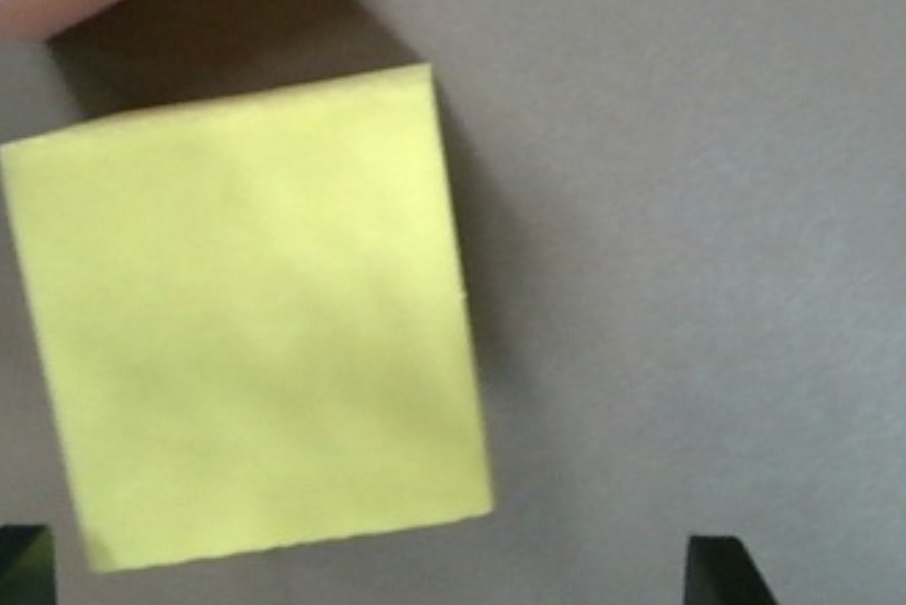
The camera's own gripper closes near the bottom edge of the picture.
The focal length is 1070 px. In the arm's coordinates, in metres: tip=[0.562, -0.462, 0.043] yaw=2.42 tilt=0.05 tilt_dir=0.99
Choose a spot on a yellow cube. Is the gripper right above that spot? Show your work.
Yellow cube: pixel (252, 316)
Where the gripper would land: (385, 467)
Error right in the image ≈ -0.013 m
Error up in the image ≈ 0.047 m
Image right, in the arm's axes = (cos(yaw), sin(yaw)) = (cos(2.42), sin(2.42)) = (-0.751, 0.661)
Image up, in the arm's axes = (-sin(yaw), cos(yaw)) = (-0.661, -0.751)
Move = error right * image right + error up * image up = -0.013 * (-0.751, 0.661) + 0.047 * (-0.661, -0.751) = (-0.021, -0.044) m
New position = tip + move = (0.562, -0.462) + (-0.021, -0.044) = (0.541, -0.506) m
Distance to move = sqrt((-0.021)^2 + (-0.044)^2) = 0.049 m
Lined up (within 0.02 m)? 0.049 >= 0.02, so no
